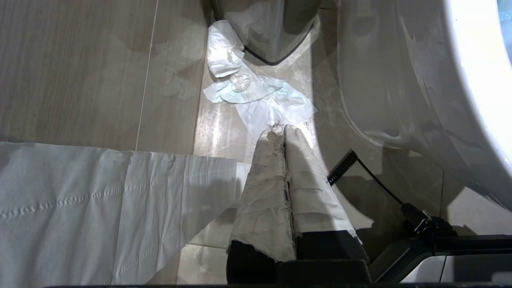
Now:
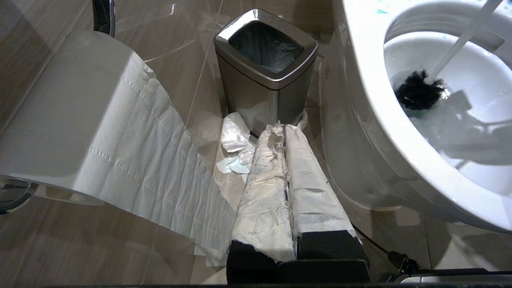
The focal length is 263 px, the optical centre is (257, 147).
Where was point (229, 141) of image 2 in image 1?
[217, 62]
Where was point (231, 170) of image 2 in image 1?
[222, 99]
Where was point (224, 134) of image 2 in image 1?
[211, 50]
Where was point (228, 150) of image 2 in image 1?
[216, 75]
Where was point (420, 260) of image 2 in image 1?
[430, 201]
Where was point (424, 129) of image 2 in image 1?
hidden
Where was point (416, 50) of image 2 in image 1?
out of view
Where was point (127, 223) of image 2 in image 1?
hidden
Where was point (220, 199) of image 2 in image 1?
[204, 166]
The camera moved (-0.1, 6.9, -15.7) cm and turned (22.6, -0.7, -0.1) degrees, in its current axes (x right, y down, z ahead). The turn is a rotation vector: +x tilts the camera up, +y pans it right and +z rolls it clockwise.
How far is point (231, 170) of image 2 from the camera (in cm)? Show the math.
Match in image 1: (222, 99)
Lens distortion: small
Without the rotation = (222, 99) rotated by (-22.6, 0.7, 0.1) degrees = (225, 204)
Parallax in y = 204 − 170 = 34 px
Pixels from centre = 204 − 147 = 57 px
Depth = (focal length × move down − pixels from centre × move ahead) / parallax = (263 × 6.9 − 57 × (-15.7)) / 34 = (1814.7 − (-894.9)) / 34 = 2709.6 / 34 = 79.7 cm
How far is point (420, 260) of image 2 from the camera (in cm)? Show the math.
Match in image 1: (430, 201)
Lens distortion: small
Without the rotation = (430, 201) rotated by (-22.6, 0.7, 0.1) degrees = (467, 327)
Parallax in y = 327 − 260 = 67 px
Pixels from centre = 327 − 147 = 180 px
Depth = (focal length × move down − pixels from centre × move ahead) / parallax = (263 × 6.9 − 180 × (-15.7)) / 67 = (1814.7 − (-2826)) / 67 = 4640.7 / 67 = 69.3 cm
